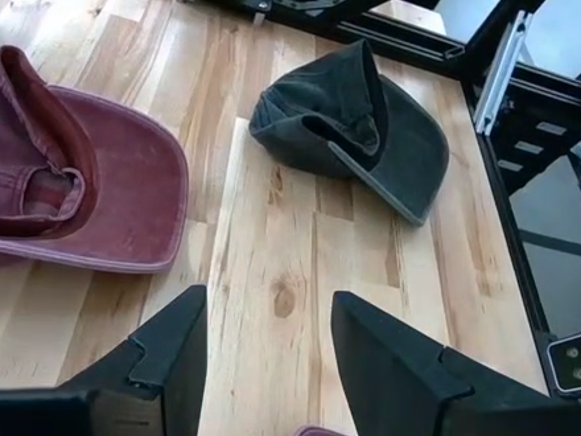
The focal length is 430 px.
If this image were projected onto a thin screen and watched from behind the screen, would the grey cap at x=357, y=115 appear to the right or left of the mid-table maroon cap at x=31, y=168? Format: JSON
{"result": "left"}
Sweeping right in the camera image, does the gripper travel toward or away from the grey cap at x=357, y=115? Format: JSON
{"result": "toward"}
From the wrist camera's view, which side of the mid-table maroon cap at x=31, y=168 faces away from the gripper: left or right? Format: JSON
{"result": "left"}
